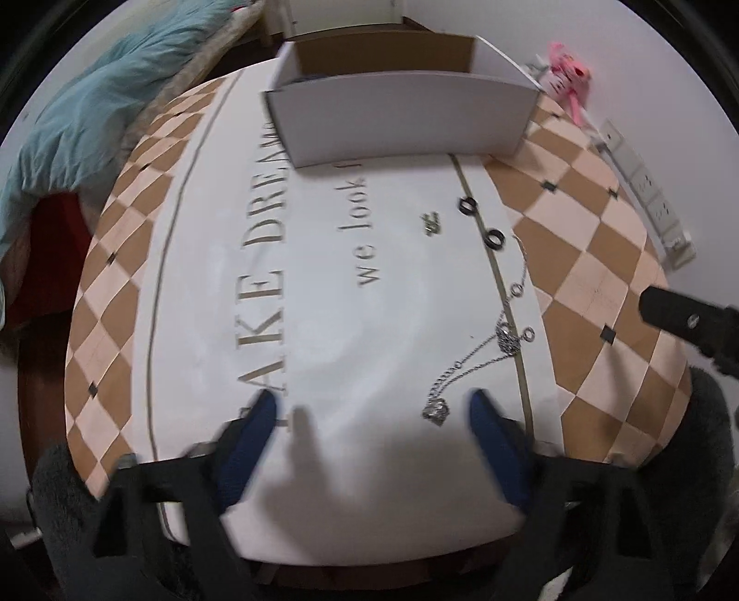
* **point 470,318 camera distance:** 0.146 m
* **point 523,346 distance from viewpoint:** 0.140 m
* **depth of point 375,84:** 0.126 m
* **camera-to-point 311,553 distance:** 0.109 m
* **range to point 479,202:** 0.170 m
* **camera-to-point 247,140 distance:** 0.206 m
